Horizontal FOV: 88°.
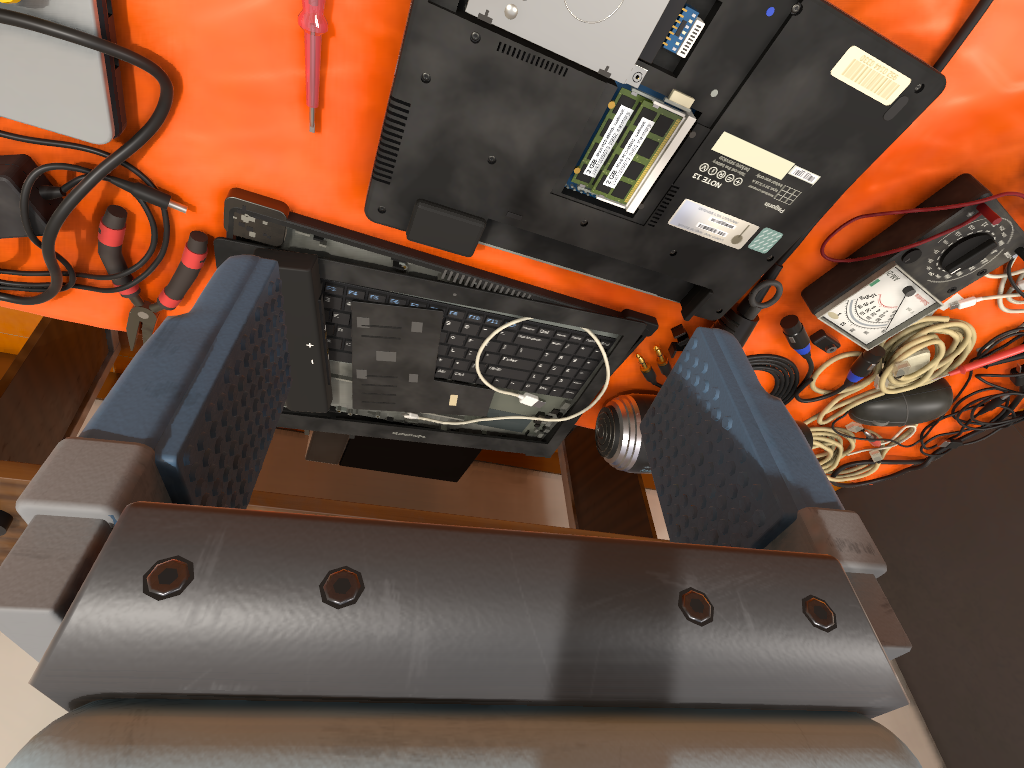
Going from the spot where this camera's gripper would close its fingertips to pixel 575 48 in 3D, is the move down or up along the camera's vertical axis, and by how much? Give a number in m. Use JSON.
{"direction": "up", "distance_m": 0.185}

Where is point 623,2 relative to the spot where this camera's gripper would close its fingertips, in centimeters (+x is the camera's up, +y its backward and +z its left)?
(20.0, -15.5, -6.7)

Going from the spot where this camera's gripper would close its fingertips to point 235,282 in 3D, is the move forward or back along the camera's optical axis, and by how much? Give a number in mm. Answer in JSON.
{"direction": "back", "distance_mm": 31}

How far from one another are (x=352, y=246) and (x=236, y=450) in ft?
1.18

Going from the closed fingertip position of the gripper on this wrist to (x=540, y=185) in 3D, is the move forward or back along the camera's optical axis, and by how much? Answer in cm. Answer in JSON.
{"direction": "forward", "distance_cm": 23.5}

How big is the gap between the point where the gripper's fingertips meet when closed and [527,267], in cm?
34.0

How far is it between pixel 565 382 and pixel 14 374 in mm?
1098

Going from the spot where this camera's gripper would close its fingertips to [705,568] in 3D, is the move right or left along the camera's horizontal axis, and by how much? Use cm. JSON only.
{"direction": "right", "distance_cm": 3.2}

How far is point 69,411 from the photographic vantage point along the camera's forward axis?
129.6 cm

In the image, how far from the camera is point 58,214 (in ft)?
1.15

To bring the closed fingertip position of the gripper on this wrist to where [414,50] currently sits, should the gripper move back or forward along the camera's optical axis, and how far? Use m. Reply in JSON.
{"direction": "forward", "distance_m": 0.164}

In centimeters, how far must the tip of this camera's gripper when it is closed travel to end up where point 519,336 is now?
38.7

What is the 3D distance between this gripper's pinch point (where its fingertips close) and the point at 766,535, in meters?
0.07

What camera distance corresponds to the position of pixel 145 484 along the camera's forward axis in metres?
0.07

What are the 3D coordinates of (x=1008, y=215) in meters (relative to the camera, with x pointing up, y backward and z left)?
(0.133, -0.417, -0.393)

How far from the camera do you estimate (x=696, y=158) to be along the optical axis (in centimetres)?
35.9

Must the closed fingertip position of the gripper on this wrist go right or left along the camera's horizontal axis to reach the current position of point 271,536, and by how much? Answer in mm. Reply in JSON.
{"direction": "left", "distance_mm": 22}

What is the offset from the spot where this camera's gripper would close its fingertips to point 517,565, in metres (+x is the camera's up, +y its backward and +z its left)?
(-0.030, 0.066, -0.007)

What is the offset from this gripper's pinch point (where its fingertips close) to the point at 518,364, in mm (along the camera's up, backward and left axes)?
(13, -417, -13)

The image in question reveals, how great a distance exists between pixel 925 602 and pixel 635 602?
293.7cm
